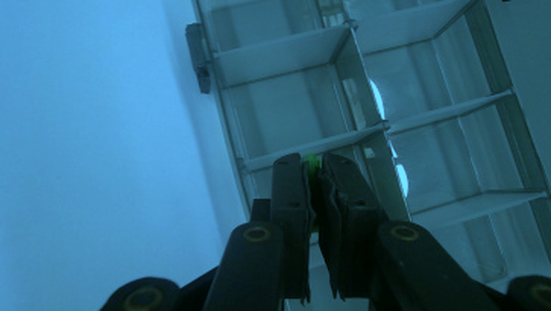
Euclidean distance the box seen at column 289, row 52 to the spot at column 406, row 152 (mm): 86
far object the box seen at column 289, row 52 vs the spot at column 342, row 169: box seen at column 289, row 52
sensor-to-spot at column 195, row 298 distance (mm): 63
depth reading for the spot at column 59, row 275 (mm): 169
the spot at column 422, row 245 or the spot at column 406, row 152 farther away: spot at column 406, row 152
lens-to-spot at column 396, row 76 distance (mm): 188
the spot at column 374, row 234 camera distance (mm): 74
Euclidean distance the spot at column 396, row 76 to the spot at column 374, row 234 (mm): 139
